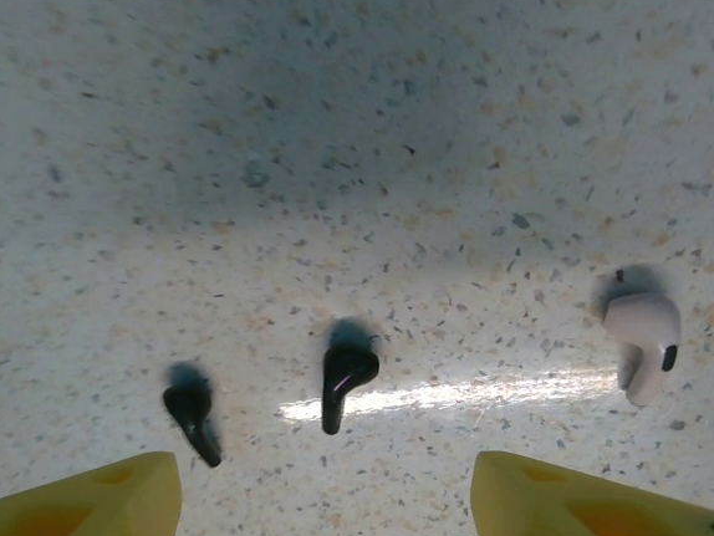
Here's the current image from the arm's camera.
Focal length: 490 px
(1) Which of the black earbud at [345, 376] and the pinkish-beige earbud at [642, 341] sits nearer to my fingertips? Return JSON.
Solution: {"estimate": "black earbud"}
